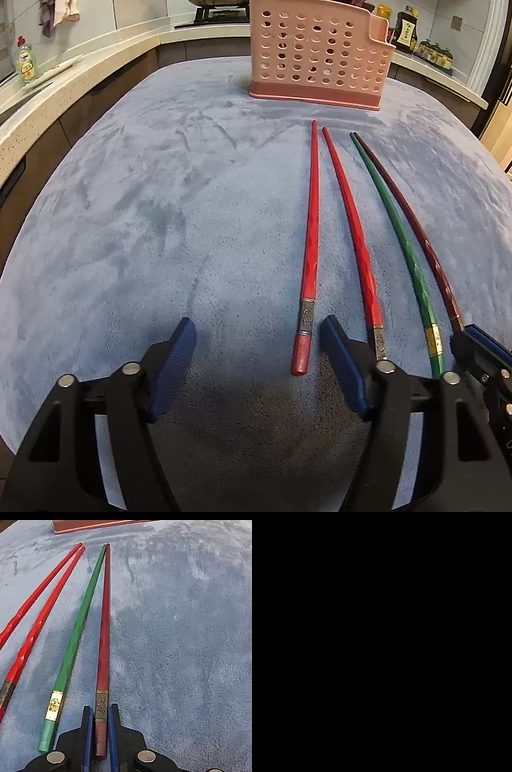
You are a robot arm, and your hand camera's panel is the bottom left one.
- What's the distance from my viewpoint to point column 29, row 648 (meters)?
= 0.161
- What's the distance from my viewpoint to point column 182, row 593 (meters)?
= 0.180
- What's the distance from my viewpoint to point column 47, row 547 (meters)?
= 0.294
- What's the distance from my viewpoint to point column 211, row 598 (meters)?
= 0.170
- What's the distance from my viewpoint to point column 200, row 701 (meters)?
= 0.119
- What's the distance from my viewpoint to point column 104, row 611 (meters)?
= 0.176
